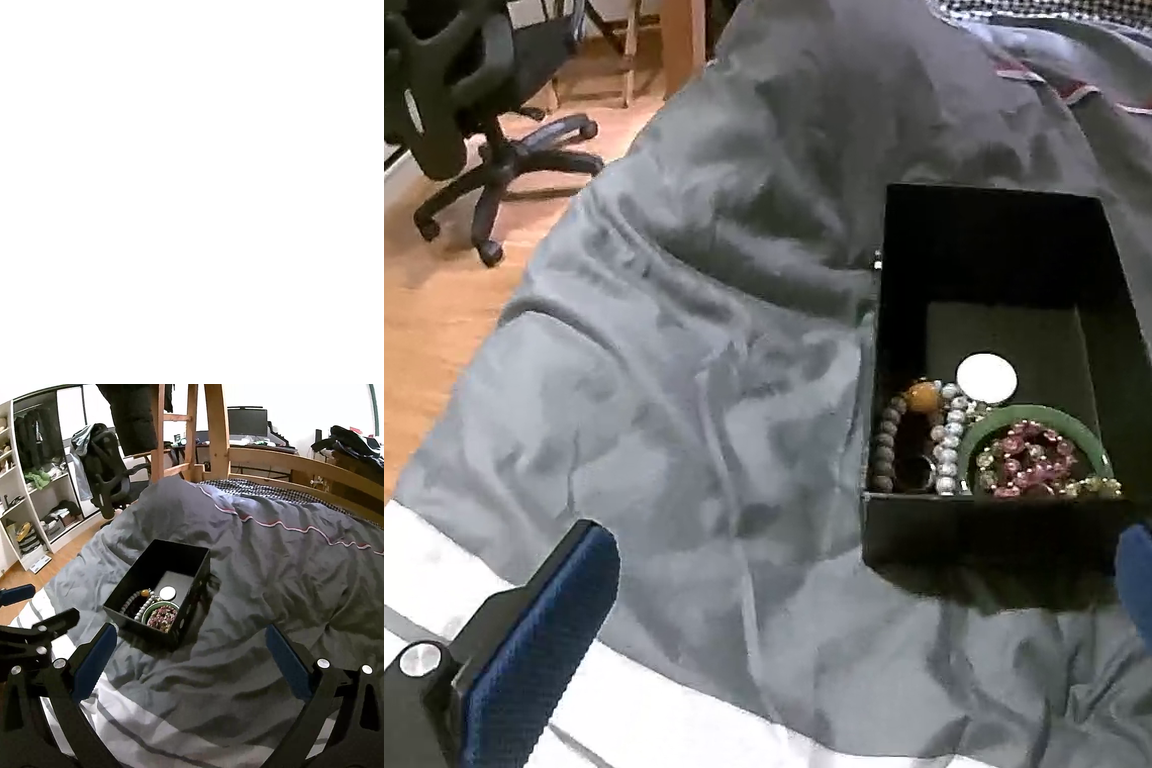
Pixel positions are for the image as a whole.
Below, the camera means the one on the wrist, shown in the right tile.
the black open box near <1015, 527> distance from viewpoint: 0.209 meters
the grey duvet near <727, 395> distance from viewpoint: 0.280 meters
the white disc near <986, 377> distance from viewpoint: 0.295 meters
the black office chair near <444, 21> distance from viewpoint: 1.036 meters
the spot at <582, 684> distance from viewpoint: 0.192 meters
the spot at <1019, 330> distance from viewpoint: 0.313 meters
